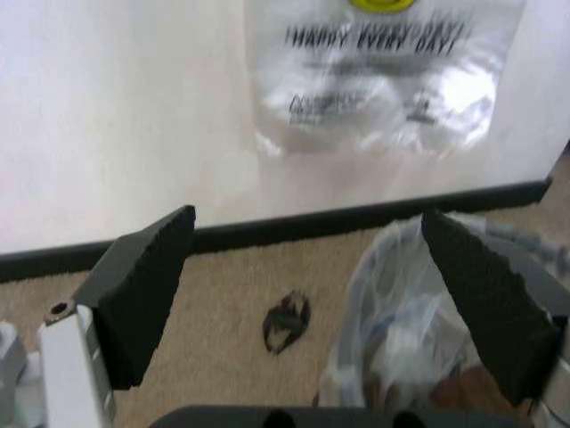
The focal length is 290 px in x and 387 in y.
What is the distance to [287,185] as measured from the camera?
532mm

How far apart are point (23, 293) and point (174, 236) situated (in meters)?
0.606

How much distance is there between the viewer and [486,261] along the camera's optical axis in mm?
89

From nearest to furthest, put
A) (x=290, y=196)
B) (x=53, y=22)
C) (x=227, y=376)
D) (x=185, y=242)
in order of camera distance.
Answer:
(x=185, y=242)
(x=53, y=22)
(x=227, y=376)
(x=290, y=196)

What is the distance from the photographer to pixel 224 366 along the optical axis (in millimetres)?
466

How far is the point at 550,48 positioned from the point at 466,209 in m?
0.264

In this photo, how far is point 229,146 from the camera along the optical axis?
1.544 ft

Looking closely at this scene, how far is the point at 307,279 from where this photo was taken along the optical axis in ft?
1.831

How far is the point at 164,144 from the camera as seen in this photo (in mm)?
449

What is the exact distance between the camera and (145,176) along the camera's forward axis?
472mm

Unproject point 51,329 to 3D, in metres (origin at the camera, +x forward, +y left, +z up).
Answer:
(0.066, 0.053, -0.020)

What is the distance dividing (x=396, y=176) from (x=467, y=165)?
0.156 m

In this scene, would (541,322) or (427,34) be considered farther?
(427,34)

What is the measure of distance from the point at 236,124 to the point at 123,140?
0.559 feet

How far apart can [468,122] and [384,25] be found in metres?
0.161

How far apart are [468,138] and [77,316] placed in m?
0.476

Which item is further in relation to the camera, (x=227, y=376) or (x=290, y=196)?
(x=290, y=196)

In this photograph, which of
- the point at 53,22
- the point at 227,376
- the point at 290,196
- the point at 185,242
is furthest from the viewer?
the point at 290,196

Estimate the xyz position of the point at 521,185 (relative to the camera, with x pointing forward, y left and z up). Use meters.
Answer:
(0.656, -0.543, 0.049)

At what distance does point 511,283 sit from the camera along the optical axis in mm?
80

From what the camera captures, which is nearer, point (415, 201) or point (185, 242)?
point (185, 242)

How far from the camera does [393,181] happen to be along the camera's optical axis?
0.576 m

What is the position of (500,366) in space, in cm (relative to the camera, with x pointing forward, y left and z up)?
(8.4, -6.4, -3.3)
